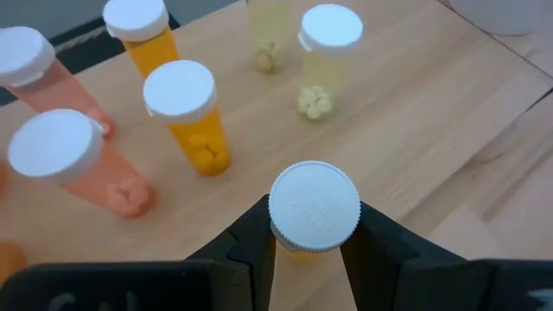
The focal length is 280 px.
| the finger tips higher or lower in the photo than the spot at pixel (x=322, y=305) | higher |
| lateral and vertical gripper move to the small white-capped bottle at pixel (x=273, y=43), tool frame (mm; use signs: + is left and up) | [+14, +63] |
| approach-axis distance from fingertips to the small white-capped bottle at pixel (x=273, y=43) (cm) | 8 |
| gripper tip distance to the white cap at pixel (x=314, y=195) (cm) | 3 |
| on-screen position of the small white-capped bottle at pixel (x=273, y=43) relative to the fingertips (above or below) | above |
